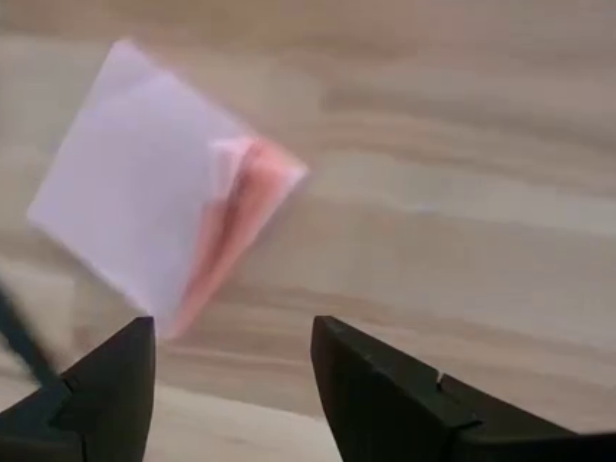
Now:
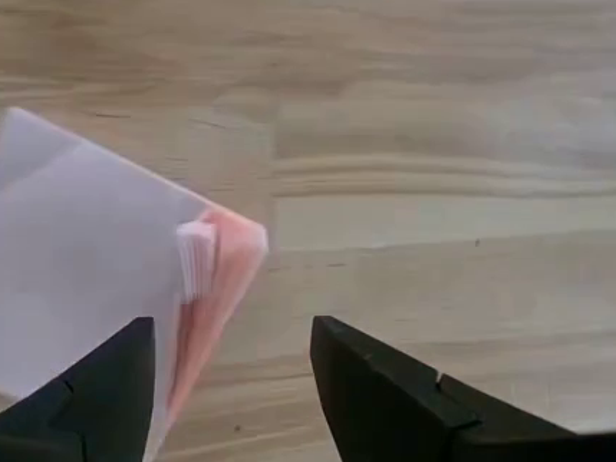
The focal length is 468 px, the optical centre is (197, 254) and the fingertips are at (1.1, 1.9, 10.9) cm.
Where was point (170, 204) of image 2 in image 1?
[217, 128]
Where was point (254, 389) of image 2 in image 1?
[273, 315]
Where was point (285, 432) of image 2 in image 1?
[299, 362]
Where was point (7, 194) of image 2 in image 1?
[105, 108]
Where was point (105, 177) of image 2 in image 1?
[173, 102]
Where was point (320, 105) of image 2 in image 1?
[368, 71]
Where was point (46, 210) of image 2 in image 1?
[128, 123]
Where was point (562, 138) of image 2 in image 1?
out of view
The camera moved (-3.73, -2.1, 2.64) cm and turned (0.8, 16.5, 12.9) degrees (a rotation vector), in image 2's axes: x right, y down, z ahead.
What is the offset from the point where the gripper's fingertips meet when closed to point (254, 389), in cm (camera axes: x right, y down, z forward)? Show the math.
In image 1: (273, 315)
Lens distortion: small
With the camera's turn undone = (273, 315) rotated by (-0.8, -16.5, -12.9) degrees = (151, 318)
Disparity in x = 151 − 254 = -103 px
Pixels from centre = 151 − 197 = -46 px
Depth = (focal length × move right − pixels from centre × move ahead) / disparity = (468 × (-3.73) − (-46) × 2.64) / (-103) = (-1745.64 − (-121.44)) / (-103) = -1624.2 / (-103) = 15.8 cm
Right of the camera = (x − centre x) × depth / focal length = (254 − 197) × 15.8 / 468 = 1.9 cm
Down from the camera = (y − centre y) × depth / focal length = (389 − 254) × 15.8 / 468 = 4.6 cm
From the fingertips = (right, down, depth) − fingertips = (1.9, 4.6, 15.8) − (1.1, 1.9, 10.9) = (0.8, 2.7, 4.9) cm
Between the fingers? no
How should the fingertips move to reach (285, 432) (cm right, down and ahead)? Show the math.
In image 1: (299, 362)
Lens distortion: small
With the camera's turn undone = (299, 362) rotated by (-0.8, -16.5, -12.9) degrees = (185, 356)
Disparity in x = 185 − 285 = -100 px
Pixels from centre = 185 − 197 = -12 px
Depth = (focal length × move right − pixels from centre × move ahead) / disparity = (468 × (-3.73) − (-12) × 2.64) / (-100) = (-1745.64 − (-31.68)) / (-100) = -1713.96 / (-100) = 17.1 cm
Right of the camera = (x − centre x) × depth / focal length = (285 − 197) × 17.1 / 468 = 3.2 cm
Down from the camera = (y − centre y) × depth / focal length = (432 − 254) × 17.1 / 468 = 6.5 cm
From the fingertips = (right, down, depth) − fingertips = (3.2, 6.5, 17.1) − (1.1, 1.9, 10.9) = (2.1, 4.6, 6.2) cm
Between the fingers? no
